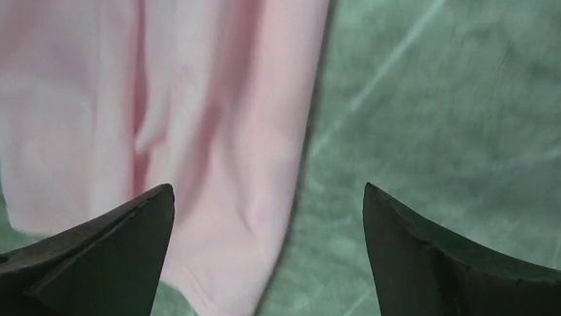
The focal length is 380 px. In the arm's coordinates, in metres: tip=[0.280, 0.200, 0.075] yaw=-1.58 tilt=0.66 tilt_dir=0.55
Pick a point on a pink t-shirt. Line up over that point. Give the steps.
Pink t-shirt: at (156, 62)
Spot straight below the gripper: (317, 145)
Gap right in the picture ≈ -0.100 m
Gap up in the picture ≈ 0.041 m
Picture right, in the arm's axes = (cos(yaw), sin(yaw)) = (cos(-1.58), sin(-1.58)) = (-0.009, -1.000)
Picture up, in the arm's axes = (-sin(yaw), cos(yaw)) = (1.000, -0.009)
Move = gap right × picture right + gap up × picture up = -0.100 × (-0.009, -1.000) + 0.041 × (1.000, -0.009) = (0.042, 0.100) m
New position = tip + move = (0.280, 0.200) + (0.042, 0.100) = (0.322, 0.300) m
Length of the move = √(0.042² + 0.100²) = 0.108 m
Lined up to begin with (within 0.02 m)? 0.108 ≥ 0.02, so no
